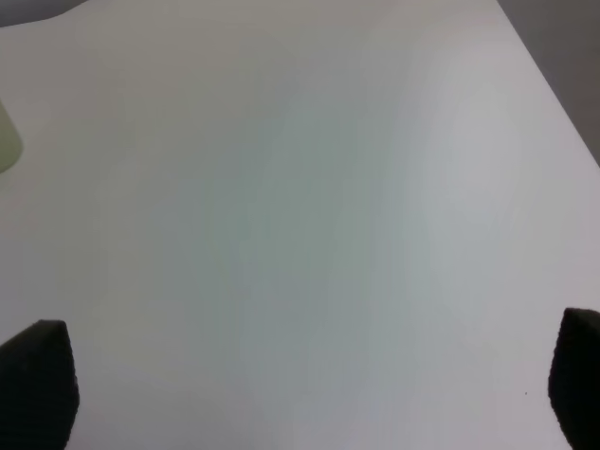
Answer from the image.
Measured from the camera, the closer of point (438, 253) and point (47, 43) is point (438, 253).
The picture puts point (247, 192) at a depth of 0.469 m.
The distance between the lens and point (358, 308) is 0.406 m.
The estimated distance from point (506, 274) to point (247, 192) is 0.209 m.
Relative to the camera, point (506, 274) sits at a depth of 0.428 m.
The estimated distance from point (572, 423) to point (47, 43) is 0.614 m.
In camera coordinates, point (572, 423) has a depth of 0.115 m.
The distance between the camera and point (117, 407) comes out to 0.359 m.
